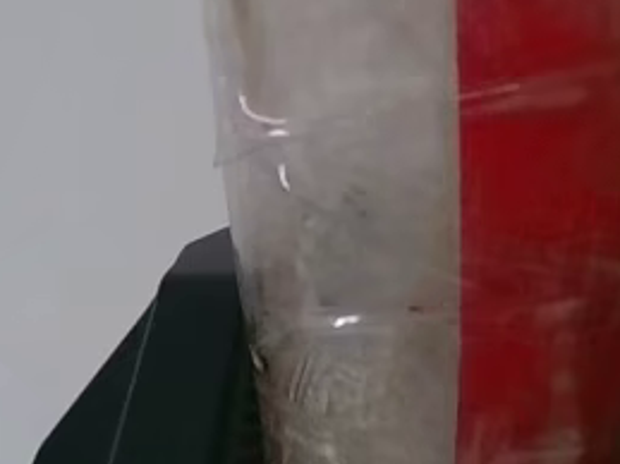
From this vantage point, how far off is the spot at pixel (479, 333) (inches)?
Depth: 2.5 in.

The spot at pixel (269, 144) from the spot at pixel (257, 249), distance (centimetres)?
roughly 0.9 cm

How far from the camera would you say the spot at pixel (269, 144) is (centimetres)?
Somewhere near 6.5 cm.

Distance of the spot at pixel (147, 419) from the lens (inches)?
About 2.6 in.

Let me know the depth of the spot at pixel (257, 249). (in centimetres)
Estimated at 6.9 cm.

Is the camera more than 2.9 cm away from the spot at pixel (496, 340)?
Yes

